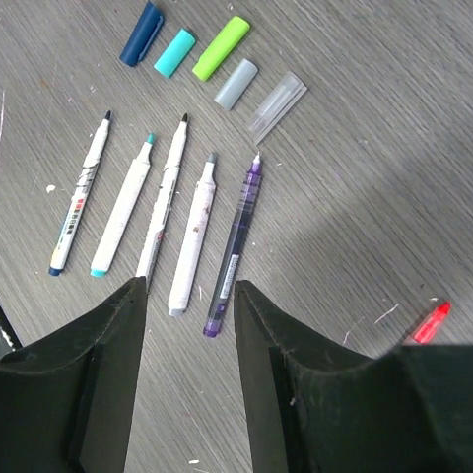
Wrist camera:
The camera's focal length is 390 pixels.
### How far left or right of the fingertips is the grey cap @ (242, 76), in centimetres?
From here, 3.1 cm to the right.

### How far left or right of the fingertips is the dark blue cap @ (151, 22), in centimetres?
From here, 2.7 cm to the left.

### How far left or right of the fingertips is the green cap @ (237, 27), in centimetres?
From here, 2.8 cm to the right.

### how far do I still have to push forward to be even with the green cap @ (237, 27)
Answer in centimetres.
Approximately 16.2 cm.

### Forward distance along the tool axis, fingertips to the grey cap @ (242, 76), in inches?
5.6 in.

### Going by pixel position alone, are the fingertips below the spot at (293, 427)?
Nope.

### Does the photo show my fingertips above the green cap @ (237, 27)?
Nope.

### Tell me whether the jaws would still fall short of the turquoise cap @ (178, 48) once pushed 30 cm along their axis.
nope

